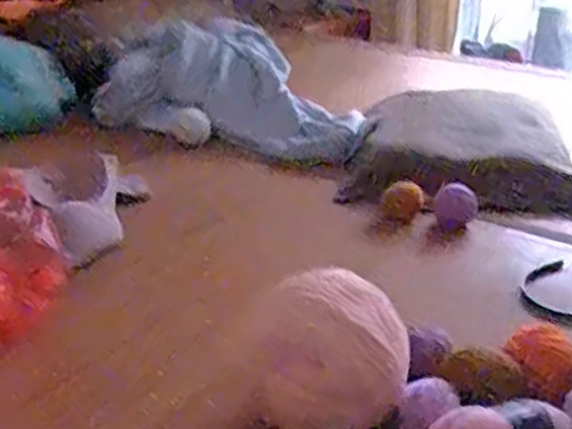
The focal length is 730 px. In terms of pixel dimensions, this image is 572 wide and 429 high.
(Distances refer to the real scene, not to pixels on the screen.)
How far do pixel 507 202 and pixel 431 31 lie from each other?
1.67m

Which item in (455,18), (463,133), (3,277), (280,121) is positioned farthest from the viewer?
(455,18)

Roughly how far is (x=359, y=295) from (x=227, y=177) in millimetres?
678

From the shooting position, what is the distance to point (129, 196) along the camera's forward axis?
1230mm

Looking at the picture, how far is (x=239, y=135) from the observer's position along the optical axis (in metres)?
1.41

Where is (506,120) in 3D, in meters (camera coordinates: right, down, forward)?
(0.404, -0.171, 1.336)

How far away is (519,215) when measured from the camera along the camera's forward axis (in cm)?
109.3

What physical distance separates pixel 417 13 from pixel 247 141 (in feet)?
4.75

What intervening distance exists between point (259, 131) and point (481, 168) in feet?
1.59

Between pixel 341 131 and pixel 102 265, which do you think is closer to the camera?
pixel 102 265

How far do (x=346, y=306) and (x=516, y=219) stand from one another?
0.53 meters

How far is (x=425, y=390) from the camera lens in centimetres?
66.0

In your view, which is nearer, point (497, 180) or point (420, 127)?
point (497, 180)

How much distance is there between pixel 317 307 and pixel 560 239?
55.7cm

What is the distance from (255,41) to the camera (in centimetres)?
178.6

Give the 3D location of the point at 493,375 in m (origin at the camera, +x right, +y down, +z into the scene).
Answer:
(0.190, 0.148, 0.668)

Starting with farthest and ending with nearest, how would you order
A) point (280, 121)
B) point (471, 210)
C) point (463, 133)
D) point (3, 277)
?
point (280, 121) → point (463, 133) → point (471, 210) → point (3, 277)

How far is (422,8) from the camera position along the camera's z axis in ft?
8.54

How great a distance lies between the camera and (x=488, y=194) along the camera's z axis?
3.565 ft

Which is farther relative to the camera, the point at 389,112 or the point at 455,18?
the point at 455,18

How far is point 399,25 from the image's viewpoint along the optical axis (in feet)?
8.65

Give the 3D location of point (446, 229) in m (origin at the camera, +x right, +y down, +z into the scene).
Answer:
(0.238, 0.022, 1.082)

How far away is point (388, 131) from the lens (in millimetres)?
1336
